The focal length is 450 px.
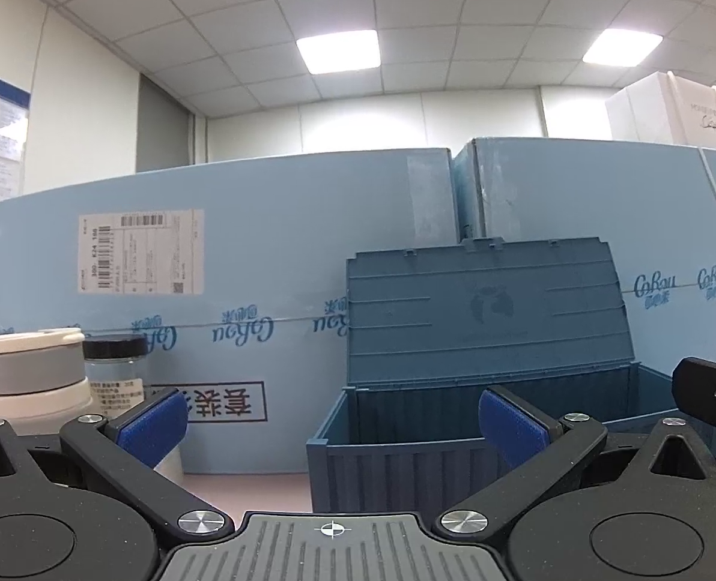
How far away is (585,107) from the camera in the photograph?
3704 millimetres

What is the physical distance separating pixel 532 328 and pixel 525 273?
41mm

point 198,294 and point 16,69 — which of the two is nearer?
point 198,294

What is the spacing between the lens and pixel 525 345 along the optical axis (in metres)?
0.284

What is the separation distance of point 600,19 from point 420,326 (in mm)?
3416

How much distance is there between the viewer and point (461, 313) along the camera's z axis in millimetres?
298

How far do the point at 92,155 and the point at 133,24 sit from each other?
2.955 ft

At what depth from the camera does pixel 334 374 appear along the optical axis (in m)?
0.365

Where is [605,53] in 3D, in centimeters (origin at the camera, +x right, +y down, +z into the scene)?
(210.9, -196.2, 296.3)

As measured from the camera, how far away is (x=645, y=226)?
0.343 metres

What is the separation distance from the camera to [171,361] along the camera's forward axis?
14.13 inches

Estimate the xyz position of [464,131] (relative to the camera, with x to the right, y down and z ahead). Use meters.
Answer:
(0.984, -1.449, 3.864)

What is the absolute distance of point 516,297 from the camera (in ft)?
0.977

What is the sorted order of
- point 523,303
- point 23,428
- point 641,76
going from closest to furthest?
point 23,428, point 523,303, point 641,76

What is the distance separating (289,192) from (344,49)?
3176mm

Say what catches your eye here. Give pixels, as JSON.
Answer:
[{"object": "ribbed dark-blue plastic box", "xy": [394, 445]}]

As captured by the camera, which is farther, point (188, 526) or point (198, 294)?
point (198, 294)

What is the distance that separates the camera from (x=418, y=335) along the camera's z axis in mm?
295
